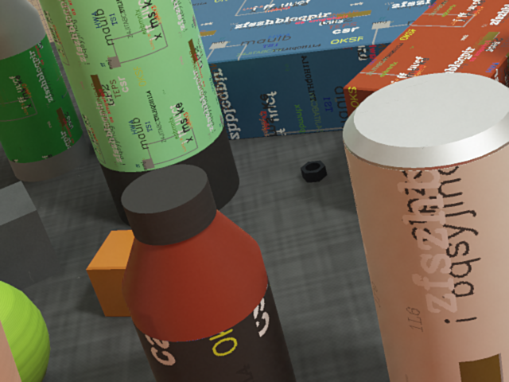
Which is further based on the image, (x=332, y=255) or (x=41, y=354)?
(x=332, y=255)

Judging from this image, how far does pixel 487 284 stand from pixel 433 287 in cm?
1.6

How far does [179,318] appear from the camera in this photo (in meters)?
0.277

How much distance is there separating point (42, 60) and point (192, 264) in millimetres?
302

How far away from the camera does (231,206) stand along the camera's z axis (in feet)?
1.574

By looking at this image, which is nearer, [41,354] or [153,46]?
[41,354]

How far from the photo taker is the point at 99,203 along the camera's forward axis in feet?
1.700

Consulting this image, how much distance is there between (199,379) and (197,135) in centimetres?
18.9

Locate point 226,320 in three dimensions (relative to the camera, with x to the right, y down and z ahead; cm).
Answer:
(-1.0, 4.4, 28.1)

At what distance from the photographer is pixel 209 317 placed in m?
0.278

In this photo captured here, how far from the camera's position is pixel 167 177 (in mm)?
287

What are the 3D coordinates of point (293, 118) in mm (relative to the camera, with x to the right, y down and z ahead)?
(25, -46, 530)

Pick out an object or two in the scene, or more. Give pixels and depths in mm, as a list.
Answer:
- nut [313,171]: 479 mm

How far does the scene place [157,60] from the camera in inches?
16.74

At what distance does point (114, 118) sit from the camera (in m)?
0.439

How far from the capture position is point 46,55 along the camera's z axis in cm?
53.7

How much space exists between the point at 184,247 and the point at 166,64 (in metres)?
0.176
